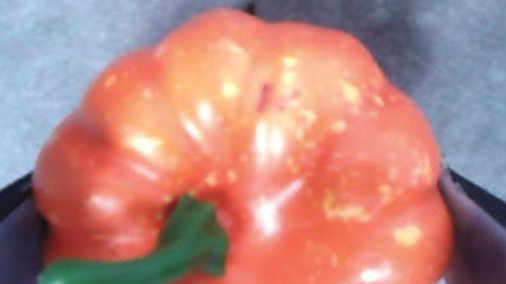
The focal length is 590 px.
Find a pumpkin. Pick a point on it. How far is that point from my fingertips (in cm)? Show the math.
Where the fingertips would meet: pixel (244, 179), depth ≈ 13.4 cm
Pumpkin: pixel (248, 161), depth ≈ 10.1 cm
Ahead = object depth - fingertip depth = 10.1 - 13.4 = -3.3 cm
Right of the fingertips ≈ 0.1 cm
Down from the fingertips ≈ -1.0 cm
Distance = sqrt(ahead^2 + right^2 + down^2) = sqrt((-3.3)^2 + 0.1^2 + (-1.0)^2) = 3.4 cm
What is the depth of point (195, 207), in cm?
9.8
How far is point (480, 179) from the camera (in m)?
0.15
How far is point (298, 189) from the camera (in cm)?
10.2
